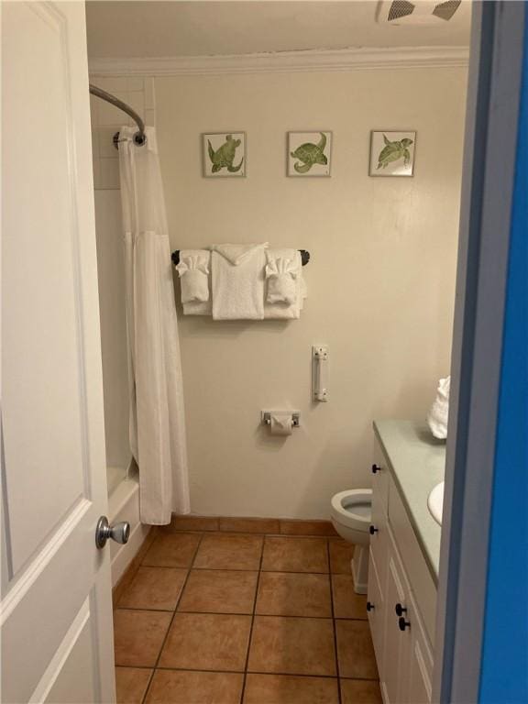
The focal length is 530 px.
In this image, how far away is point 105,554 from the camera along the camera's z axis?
3.75 feet

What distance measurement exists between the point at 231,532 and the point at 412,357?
1356 mm

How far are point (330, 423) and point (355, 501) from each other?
0.42 meters

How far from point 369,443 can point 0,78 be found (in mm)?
2406

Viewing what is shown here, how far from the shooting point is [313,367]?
272 centimetres

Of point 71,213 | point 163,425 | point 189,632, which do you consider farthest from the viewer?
point 163,425

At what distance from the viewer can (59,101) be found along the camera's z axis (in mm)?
913

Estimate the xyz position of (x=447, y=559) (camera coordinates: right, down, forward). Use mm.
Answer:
(199, 225, 575)

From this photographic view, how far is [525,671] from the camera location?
0.52m

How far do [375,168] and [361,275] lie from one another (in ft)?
1.67

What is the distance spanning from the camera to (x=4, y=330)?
741 mm

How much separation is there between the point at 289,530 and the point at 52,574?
214cm

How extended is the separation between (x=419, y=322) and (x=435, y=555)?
169 centimetres

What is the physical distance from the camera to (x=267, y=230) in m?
2.64

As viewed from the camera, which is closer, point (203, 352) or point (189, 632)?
point (189, 632)

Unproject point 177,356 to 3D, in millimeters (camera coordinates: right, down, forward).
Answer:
(-421, 20, 2576)

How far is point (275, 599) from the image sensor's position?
235cm

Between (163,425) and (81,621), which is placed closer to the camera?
(81,621)

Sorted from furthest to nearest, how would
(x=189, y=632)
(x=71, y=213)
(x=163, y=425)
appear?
1. (x=163, y=425)
2. (x=189, y=632)
3. (x=71, y=213)

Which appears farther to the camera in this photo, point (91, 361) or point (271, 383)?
point (271, 383)

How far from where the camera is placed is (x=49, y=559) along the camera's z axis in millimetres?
882

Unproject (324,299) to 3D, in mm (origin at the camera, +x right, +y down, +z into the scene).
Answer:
(307, -265, 2666)

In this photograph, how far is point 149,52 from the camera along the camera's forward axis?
8.05 ft
